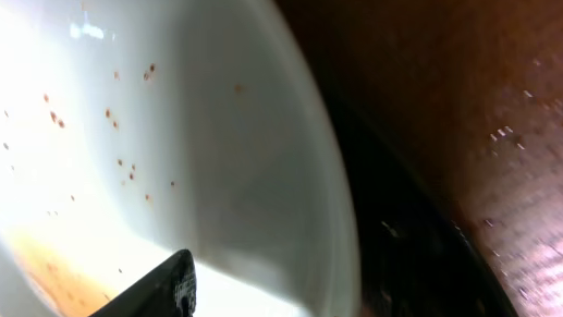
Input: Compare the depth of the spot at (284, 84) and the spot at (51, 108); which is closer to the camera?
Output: the spot at (284, 84)
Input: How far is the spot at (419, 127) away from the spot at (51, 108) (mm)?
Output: 136mm
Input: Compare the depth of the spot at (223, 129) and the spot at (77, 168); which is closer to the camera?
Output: the spot at (223, 129)
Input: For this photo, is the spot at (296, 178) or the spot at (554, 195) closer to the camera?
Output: the spot at (554, 195)
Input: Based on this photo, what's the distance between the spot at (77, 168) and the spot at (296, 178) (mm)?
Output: 95mm
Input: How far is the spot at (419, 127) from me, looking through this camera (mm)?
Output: 87mm
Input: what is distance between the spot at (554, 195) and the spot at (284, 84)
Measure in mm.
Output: 70mm
